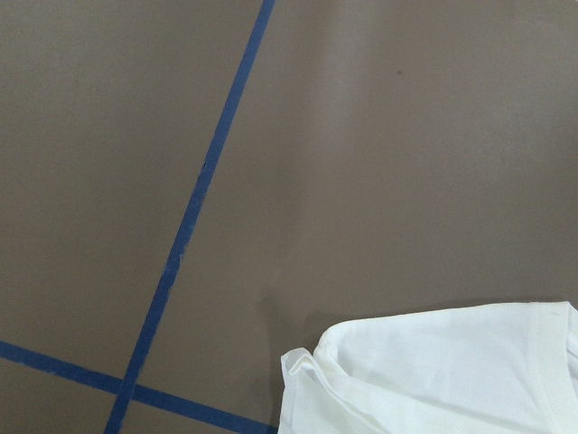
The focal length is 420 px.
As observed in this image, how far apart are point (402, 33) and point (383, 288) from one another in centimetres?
21.1

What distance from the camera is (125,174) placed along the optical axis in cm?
31.0

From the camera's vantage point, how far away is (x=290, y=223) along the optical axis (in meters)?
0.303

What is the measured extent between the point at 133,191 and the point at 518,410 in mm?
304

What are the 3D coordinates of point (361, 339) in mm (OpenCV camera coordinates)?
(49, 81, 284)

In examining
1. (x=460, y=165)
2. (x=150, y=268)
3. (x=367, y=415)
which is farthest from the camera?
(x=460, y=165)

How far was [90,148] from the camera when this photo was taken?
0.315 metres

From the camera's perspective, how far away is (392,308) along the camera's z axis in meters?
0.290

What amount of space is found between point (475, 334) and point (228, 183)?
203 mm

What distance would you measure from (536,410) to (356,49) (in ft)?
0.962

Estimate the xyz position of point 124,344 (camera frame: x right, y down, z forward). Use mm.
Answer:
(-110, 83, 279)

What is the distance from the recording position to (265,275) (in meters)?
0.293

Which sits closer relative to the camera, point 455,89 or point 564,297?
point 564,297

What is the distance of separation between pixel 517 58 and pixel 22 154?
0.396m

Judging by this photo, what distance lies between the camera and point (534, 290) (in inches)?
11.61

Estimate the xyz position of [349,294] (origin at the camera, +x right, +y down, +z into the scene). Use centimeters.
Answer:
(4.2, 5.2, 29.1)

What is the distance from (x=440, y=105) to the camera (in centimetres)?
33.1

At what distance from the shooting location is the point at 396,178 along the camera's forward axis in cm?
31.4

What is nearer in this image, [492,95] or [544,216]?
[544,216]

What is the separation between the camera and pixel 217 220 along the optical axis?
0.302 m

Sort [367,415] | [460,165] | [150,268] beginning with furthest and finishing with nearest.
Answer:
[460,165], [150,268], [367,415]

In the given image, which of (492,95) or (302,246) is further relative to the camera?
(492,95)

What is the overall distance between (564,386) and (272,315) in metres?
0.202
